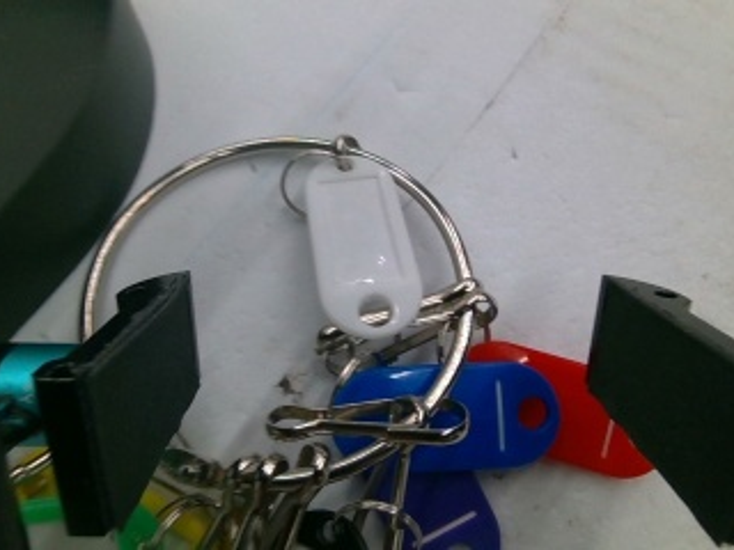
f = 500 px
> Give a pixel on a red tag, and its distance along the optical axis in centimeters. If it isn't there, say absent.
(592, 431), 10.8 cm
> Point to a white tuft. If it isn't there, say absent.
absent
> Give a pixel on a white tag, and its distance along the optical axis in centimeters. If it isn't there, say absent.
(352, 260), 10.8 cm
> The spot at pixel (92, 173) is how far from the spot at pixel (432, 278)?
About 8.3 cm
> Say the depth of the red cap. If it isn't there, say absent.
absent
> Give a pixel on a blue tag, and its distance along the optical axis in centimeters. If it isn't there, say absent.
(455, 418), 10.1 cm
